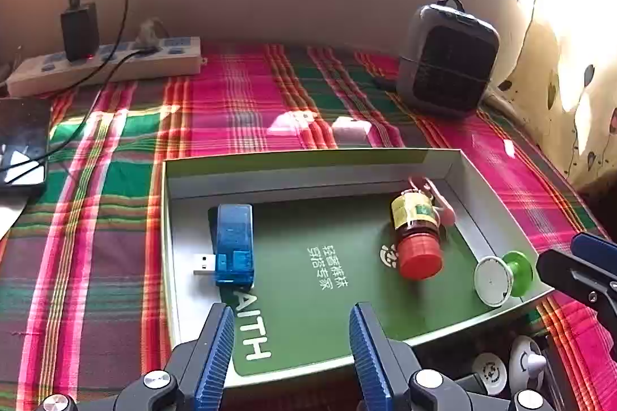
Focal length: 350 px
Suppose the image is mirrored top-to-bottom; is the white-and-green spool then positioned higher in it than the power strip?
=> Yes.
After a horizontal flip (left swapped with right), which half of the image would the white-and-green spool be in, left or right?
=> Left.
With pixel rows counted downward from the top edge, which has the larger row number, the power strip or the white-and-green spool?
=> The white-and-green spool.
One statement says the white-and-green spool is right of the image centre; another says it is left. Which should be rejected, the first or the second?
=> The second.
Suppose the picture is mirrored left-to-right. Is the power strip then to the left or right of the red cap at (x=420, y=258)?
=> Right.
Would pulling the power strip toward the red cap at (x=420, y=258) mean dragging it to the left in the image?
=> No.
